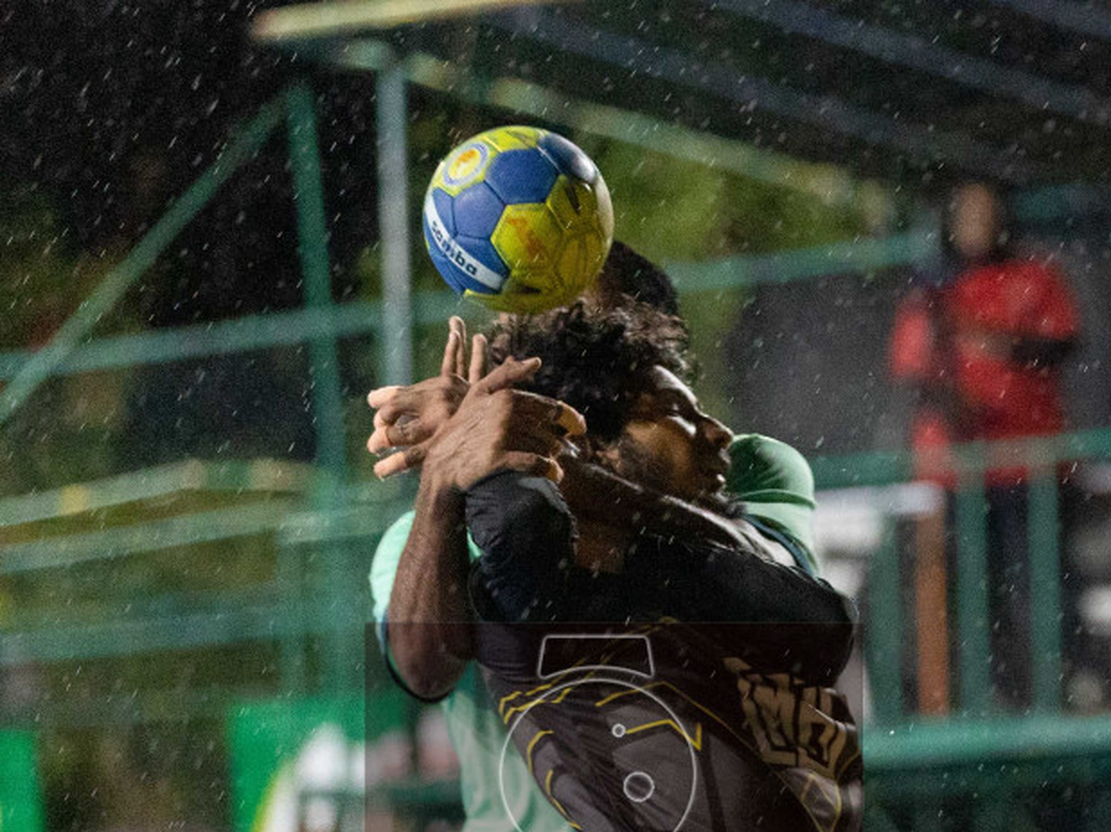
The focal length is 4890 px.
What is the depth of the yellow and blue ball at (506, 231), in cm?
549.2
